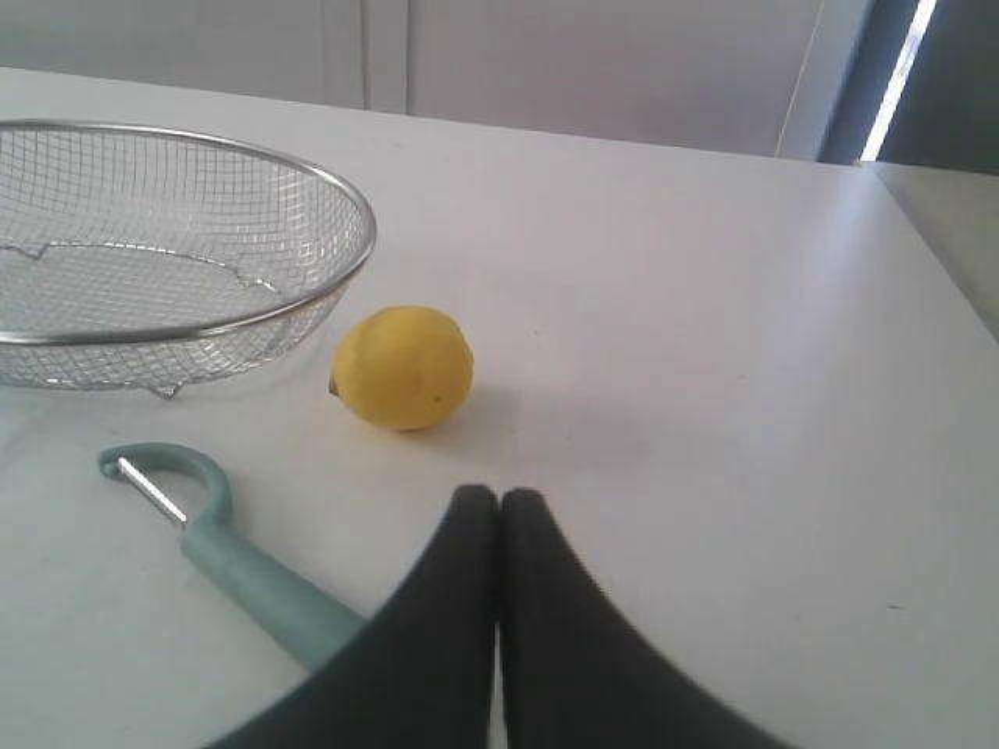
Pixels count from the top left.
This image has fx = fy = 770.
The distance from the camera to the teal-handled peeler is 11 in.
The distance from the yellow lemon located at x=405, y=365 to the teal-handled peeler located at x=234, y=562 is 4 in.
